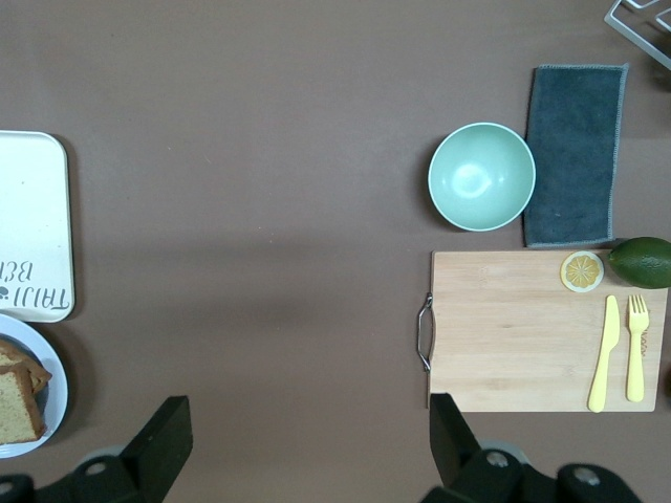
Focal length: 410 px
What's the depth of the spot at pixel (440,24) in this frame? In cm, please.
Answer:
52.7
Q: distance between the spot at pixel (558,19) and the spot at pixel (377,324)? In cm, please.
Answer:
47.3
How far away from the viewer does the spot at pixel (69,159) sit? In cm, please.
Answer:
55.6
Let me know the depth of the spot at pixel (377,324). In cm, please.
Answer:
58.4
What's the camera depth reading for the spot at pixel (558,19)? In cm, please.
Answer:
52.5
